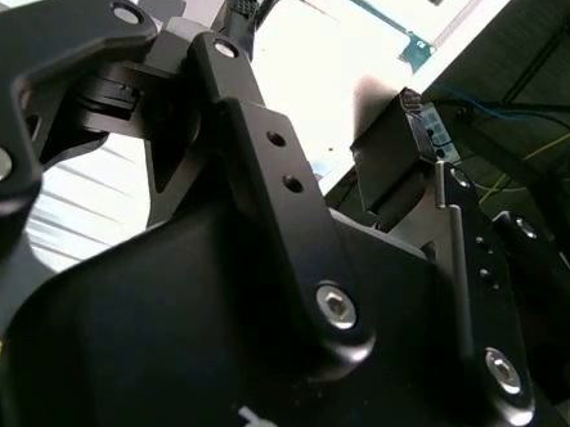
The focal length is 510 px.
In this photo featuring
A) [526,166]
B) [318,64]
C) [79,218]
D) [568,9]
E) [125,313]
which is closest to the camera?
[125,313]

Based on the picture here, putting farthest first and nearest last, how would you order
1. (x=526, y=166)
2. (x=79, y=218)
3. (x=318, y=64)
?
(x=526, y=166), (x=79, y=218), (x=318, y=64)

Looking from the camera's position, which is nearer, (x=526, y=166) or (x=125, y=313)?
(x=125, y=313)

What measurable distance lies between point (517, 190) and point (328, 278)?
1.68 metres

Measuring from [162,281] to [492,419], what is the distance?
0.168 ft

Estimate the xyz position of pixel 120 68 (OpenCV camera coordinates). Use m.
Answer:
(-0.033, -0.029, 0.100)

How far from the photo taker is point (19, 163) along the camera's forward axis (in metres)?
0.06

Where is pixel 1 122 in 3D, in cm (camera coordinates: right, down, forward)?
(-3.8, -1.2, 6.7)

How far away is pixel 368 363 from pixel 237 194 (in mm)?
33

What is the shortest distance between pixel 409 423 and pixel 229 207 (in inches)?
1.66

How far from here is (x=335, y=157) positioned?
169 mm

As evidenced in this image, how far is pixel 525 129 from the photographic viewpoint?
1.44 m

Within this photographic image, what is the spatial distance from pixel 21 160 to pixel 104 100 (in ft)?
0.14

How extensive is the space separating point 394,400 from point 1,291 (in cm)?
5.5

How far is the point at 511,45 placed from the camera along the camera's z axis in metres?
1.25

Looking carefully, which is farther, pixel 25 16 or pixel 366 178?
pixel 366 178

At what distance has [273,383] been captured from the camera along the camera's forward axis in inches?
2.62

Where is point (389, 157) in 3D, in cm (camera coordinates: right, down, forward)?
(3.1, -1.7, 15.0)

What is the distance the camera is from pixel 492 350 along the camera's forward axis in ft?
0.27

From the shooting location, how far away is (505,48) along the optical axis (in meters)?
1.25

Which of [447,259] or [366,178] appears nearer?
[447,259]

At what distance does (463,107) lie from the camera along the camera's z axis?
1370mm

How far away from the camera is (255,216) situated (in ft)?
0.26
